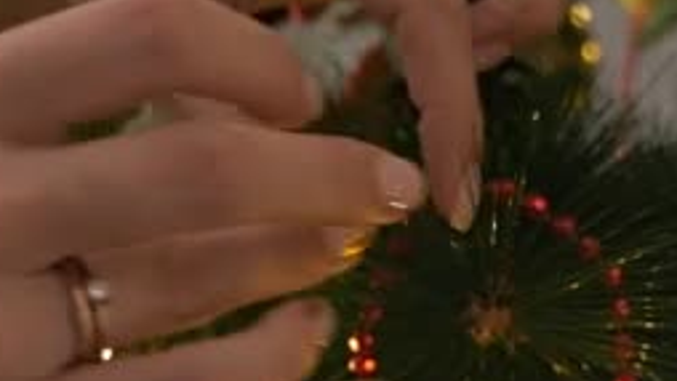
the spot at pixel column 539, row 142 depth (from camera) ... 649mm
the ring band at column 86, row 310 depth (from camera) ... 518mm
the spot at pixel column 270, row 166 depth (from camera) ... 514mm
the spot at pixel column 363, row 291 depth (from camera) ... 664mm
